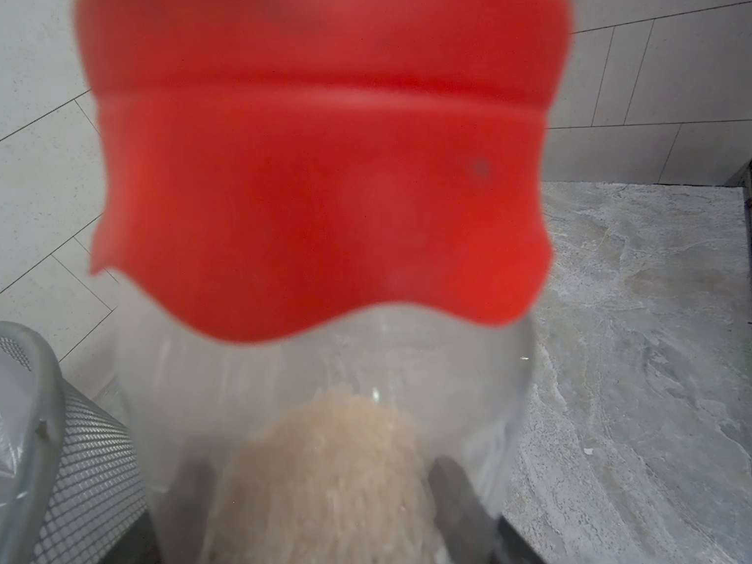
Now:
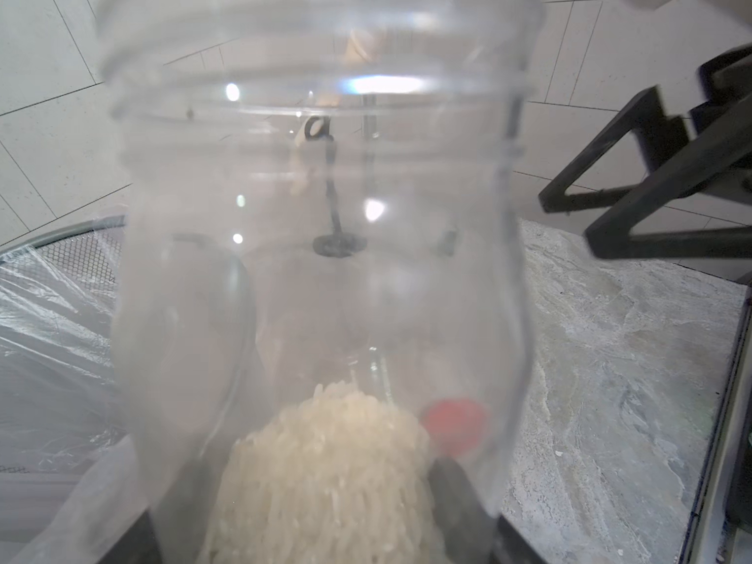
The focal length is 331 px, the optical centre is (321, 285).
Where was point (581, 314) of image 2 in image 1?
[571, 270]
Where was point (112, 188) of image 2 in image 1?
[12, 274]
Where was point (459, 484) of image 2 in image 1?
on the gripper
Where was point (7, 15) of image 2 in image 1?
out of view
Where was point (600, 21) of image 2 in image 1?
out of view
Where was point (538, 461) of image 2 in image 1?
[566, 469]
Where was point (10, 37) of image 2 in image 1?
out of view
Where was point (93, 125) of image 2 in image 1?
out of view
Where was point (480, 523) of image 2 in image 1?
on the gripper
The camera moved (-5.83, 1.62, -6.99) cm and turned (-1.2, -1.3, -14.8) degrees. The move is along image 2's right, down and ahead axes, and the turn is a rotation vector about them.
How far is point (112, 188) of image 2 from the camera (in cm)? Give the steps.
Same point in image 1: (12, 274)
Lens distortion: small
With the camera's turn undone = (12, 274) rotated by (1.2, 1.3, 14.8) degrees = (38, 191)
Shift in x = 38 - 112 = -74 px
Pixels from centre = 38 - 321 = -283 px
Depth = (focal length * move right - pixels from centre * move ahead) / shift = (331 * (-5.83) - (-283) * (-6.99)) / (-74) = (-1929.73 - 1978.17) / (-74) = -3907.9 / (-74) = 52.8 cm
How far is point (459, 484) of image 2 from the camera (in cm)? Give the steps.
Same point in image 1: it moves with the camera, so can't triangulate
Depth by eye: about 8.2 cm
